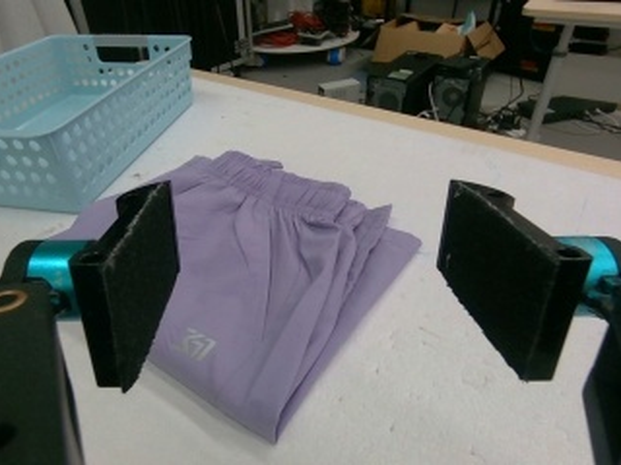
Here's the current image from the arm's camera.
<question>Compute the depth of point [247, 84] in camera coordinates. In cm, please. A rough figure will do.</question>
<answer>62</answer>
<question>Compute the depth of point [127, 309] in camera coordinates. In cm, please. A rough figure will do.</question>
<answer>8</answer>
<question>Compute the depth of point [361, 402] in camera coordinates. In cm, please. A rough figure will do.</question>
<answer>22</answer>
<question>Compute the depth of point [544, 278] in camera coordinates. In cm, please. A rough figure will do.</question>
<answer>8</answer>
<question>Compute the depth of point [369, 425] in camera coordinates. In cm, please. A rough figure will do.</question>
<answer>21</answer>
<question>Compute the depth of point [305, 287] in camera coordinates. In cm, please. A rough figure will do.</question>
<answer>27</answer>
